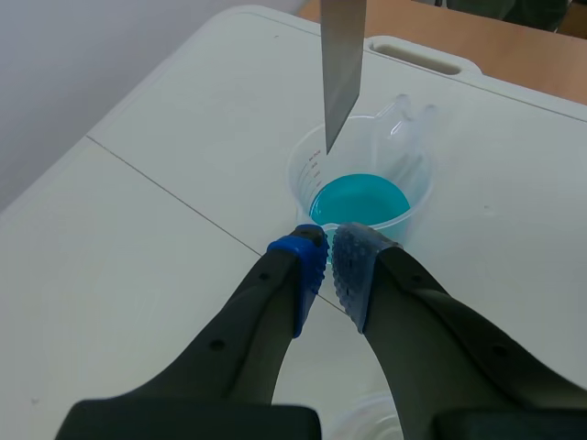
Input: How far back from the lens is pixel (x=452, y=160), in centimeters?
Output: 31.9 centimeters
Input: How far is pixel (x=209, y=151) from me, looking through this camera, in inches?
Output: 14.9 inches
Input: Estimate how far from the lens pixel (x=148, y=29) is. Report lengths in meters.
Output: 0.473 meters
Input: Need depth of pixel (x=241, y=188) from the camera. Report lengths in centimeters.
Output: 35.0 centimeters
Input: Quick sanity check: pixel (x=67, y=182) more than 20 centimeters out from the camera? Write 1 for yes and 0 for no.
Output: 1
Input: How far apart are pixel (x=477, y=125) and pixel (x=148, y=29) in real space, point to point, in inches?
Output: 16.7 inches
